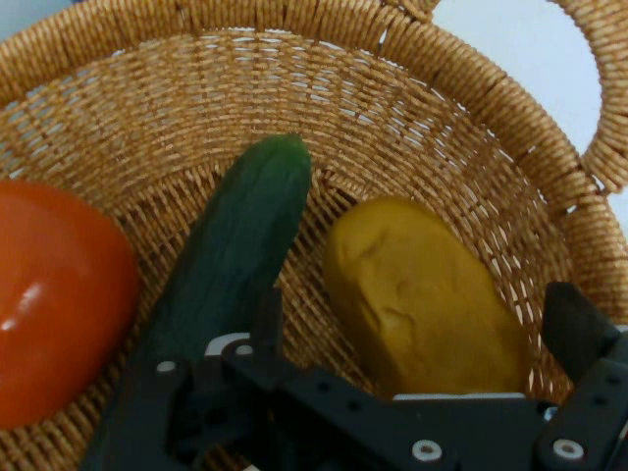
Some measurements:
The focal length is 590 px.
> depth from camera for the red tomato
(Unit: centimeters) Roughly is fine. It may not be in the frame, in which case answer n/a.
19 cm
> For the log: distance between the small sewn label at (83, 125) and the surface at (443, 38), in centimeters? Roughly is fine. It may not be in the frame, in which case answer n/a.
n/a
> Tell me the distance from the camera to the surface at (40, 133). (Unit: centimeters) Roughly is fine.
24 cm
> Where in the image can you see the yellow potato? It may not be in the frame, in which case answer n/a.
(422, 295)
